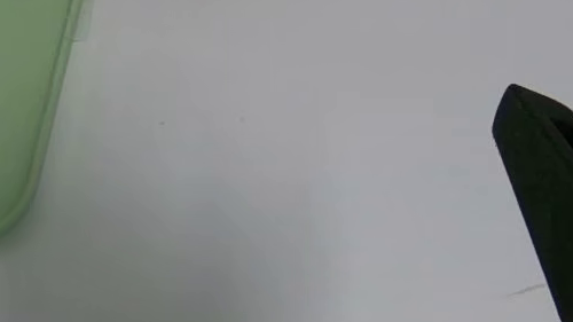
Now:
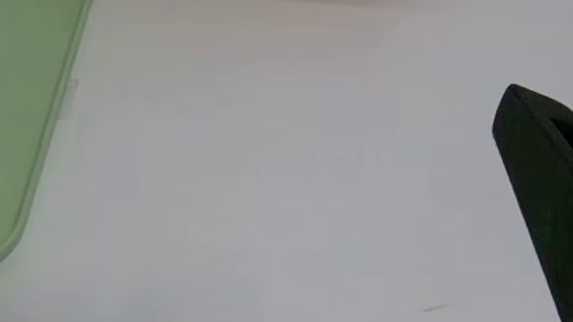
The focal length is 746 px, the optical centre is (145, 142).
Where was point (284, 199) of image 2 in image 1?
[350, 142]
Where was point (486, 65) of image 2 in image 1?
out of view
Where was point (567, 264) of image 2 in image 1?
on the gripper
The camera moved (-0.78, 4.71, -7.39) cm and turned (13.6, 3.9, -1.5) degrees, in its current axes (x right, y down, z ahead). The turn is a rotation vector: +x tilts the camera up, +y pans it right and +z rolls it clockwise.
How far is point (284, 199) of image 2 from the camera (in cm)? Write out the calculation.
Match in image 1: (350, 142)
Lens distortion: small
Without the rotation = (350, 142) rotated by (-13.6, -3.9, 1.5) degrees = (299, 326)
Shift in y = 326 - 199 = 127 px
Pixels from centre = 326 - 142 = 184 px
Depth = (focal length * move down - pixels from centre * move ahead) / shift = (746 * 4.71 - 184 * (-7.39)) / 127 = (3513.66 - (-1359.76)) / 127 = 4873.42 / 127 = 38.4 cm
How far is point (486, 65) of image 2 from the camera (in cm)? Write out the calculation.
Match in image 1: out of view, so can't triangulate
Estimated depth ~ 43.9 cm
